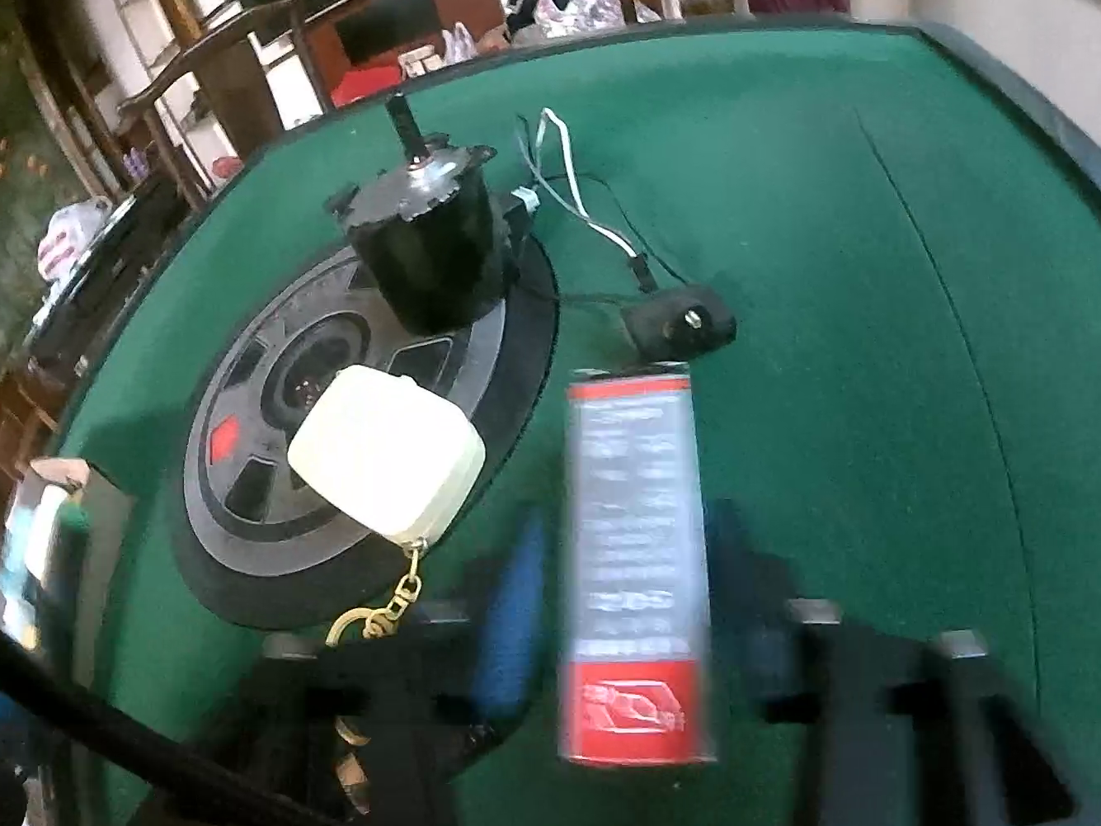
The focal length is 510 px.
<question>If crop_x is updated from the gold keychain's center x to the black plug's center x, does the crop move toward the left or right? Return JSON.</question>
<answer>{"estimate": "right"}</answer>
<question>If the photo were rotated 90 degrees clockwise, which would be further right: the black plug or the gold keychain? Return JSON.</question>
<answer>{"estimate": "the black plug"}</answer>
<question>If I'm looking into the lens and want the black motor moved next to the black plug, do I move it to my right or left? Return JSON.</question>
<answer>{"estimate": "left"}</answer>
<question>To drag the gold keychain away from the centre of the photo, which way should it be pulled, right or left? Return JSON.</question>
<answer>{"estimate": "left"}</answer>
